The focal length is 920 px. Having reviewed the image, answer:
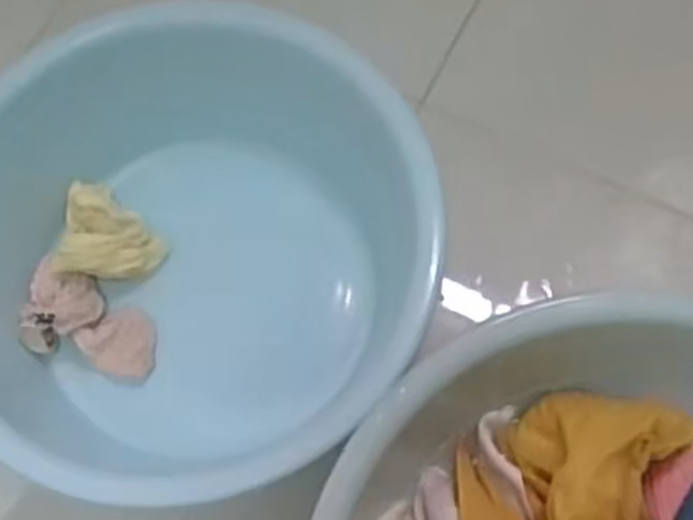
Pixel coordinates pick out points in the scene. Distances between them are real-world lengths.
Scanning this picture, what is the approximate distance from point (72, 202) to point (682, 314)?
39.9 centimetres

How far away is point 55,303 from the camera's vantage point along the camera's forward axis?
611mm

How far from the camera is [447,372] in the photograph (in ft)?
1.612

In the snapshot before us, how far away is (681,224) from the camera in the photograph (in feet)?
2.146

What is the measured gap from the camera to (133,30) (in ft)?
1.884

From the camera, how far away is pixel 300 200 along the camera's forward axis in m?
0.651

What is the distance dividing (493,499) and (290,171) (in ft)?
0.889

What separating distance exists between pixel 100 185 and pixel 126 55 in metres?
0.106

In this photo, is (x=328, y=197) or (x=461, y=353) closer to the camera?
(x=461, y=353)

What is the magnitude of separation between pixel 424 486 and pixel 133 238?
0.261 m

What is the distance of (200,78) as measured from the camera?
61.2 centimetres

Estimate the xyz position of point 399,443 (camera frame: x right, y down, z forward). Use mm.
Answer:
(29, 100, 497)

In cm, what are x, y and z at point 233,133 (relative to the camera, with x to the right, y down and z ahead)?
(-7.9, -8.8, 64.1)

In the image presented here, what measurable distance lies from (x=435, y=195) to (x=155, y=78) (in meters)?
0.205

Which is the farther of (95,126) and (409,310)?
(95,126)

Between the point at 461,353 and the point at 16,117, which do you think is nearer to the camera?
the point at 461,353

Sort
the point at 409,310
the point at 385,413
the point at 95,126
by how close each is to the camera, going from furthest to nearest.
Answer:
the point at 95,126 → the point at 409,310 → the point at 385,413

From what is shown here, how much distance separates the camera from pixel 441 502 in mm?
509

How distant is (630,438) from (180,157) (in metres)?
0.356

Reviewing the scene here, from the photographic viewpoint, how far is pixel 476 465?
0.524 m

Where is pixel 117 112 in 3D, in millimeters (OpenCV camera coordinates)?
(-153, -99, 616)

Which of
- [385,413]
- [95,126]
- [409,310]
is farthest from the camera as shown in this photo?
[95,126]

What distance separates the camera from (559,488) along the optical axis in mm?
474
